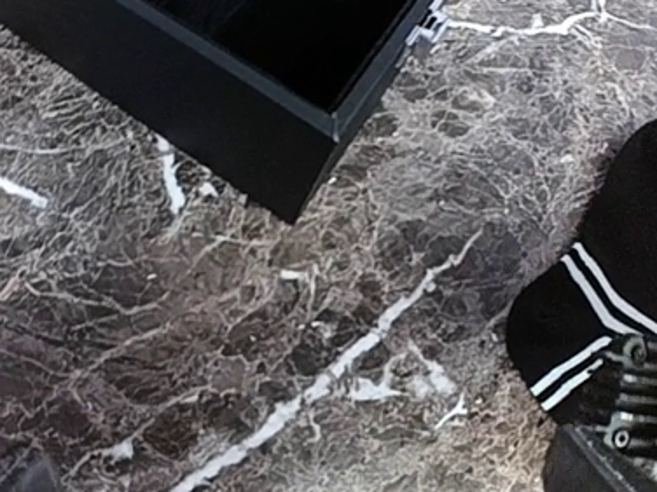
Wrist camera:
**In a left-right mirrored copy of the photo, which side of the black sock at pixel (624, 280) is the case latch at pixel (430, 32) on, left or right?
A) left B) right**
B

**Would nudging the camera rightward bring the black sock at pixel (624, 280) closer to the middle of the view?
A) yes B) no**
A

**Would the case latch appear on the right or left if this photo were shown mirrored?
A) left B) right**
A

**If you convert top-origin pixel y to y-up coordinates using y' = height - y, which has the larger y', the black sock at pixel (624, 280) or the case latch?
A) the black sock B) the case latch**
B

